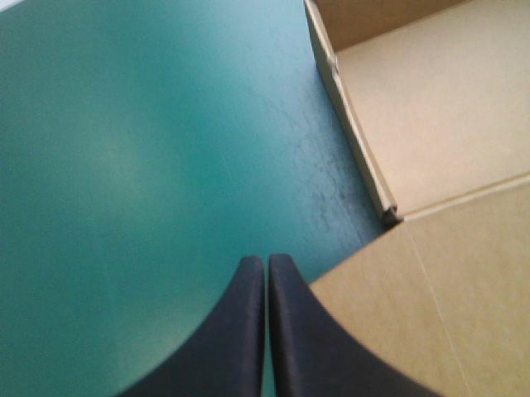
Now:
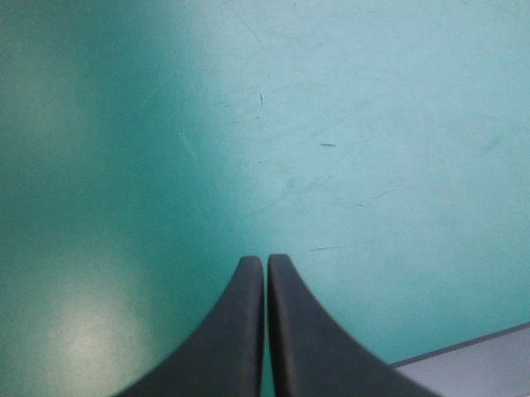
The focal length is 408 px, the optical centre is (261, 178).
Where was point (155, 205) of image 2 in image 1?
out of view
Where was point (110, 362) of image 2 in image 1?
out of view
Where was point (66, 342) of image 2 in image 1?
out of view
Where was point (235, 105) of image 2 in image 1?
out of view
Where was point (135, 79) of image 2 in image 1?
out of view
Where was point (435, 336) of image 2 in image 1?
out of view
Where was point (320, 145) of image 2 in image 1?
out of view
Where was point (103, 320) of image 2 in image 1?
out of view
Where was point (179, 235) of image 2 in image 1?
out of view
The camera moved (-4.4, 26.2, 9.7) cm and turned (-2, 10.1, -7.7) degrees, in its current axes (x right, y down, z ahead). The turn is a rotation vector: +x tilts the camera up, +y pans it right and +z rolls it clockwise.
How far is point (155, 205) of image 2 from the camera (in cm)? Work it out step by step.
Same point in image 1: out of view, so can't triangulate
Depth by eye ≈ 23.6 cm
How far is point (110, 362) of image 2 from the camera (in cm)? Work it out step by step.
Same point in image 1: out of view, so can't triangulate
Depth by eye ≈ 22.2 cm
